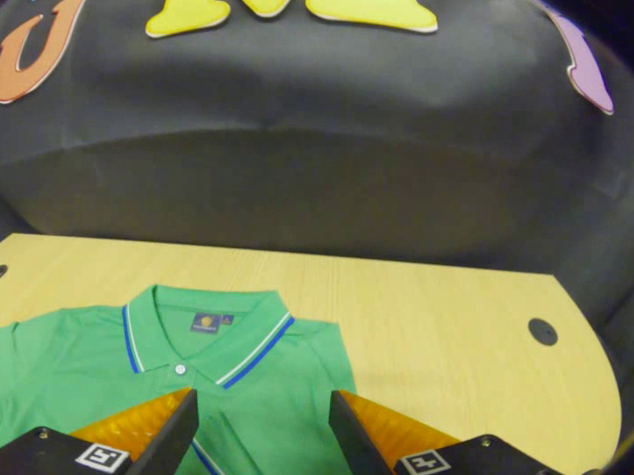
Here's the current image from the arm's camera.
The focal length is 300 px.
nearer item, the wooden table near (430, 314) vs the green shirt near (251, 387): The green shirt.
the surface at (301, 137) depth from viewpoint: 0.299 metres.
far object the surface at (295, 306) vs the surface at (132, 465): The surface at (295, 306).
